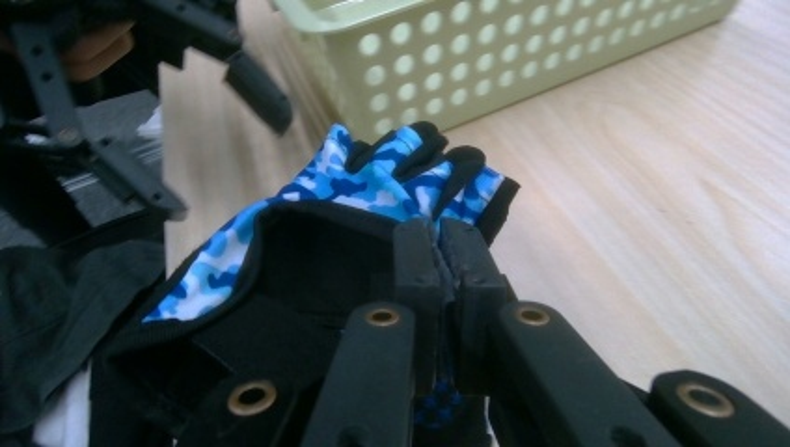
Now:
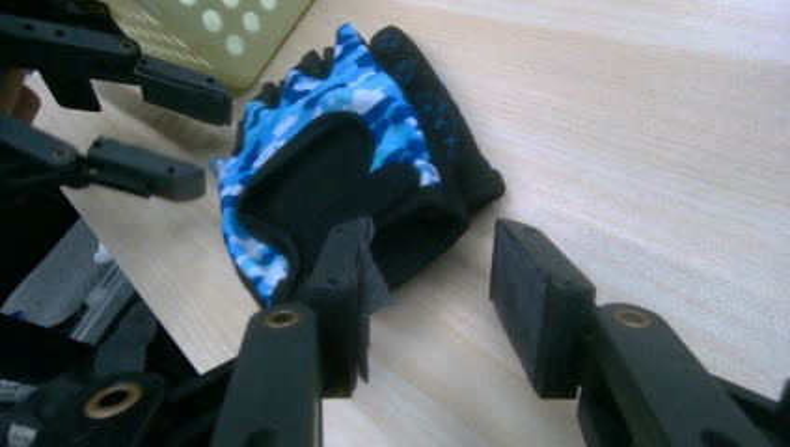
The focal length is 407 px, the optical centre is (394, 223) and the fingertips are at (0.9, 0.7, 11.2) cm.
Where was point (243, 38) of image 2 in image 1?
[390, 100]
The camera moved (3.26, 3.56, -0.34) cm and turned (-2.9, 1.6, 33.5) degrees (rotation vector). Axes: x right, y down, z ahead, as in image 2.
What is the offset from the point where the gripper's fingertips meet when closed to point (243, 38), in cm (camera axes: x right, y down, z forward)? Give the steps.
Match in image 1: (390, 100)
Lens distortion: small
Without the rotation = (390, 100) rotated by (2.9, -1.6, -33.5) degrees = (305, 104)
Parallax in y = 104 - 38 = 66 px
Pixels from centre = 104 - 223 = -119 px
Depth = (focal length · move down - pixels from centre · move ahead) / parallax = (407 · 3.56 - (-119) · (-0.34)) / 66 = (1448.92 - 40.46) / 66 = 1408.46 / 66 = 21.3 cm
Right of the camera = (x - centre x) · depth / focal length = (243 - 394) · 21.3 / 407 = -7.9 cm
Down from the camera = (y - centre y) · depth / focal length = (38 - 223) · 21.3 / 407 = -9.7 cm
From the fingertips = (right, down, depth) - fingertips = (-7.9, -9.7, 21.3) - (0.9, 0.7, 11.2) = (-8.8, -10.4, 10.1) cm
Between the fingers? no
